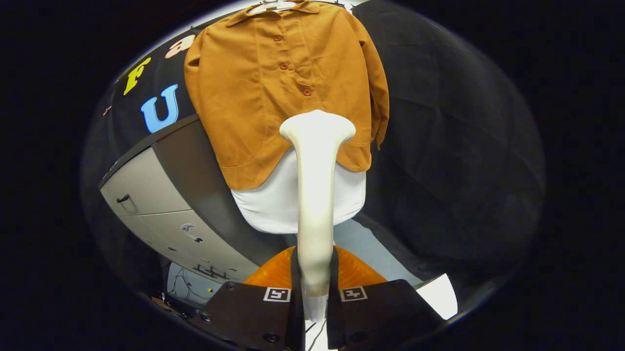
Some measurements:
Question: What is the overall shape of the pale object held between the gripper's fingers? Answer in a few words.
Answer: Long handle with a flared top

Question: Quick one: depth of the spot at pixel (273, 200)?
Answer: 0.38m

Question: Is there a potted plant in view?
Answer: No, there is no potted plant in view.

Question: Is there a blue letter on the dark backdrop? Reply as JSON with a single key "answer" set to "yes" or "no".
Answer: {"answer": "yes"}

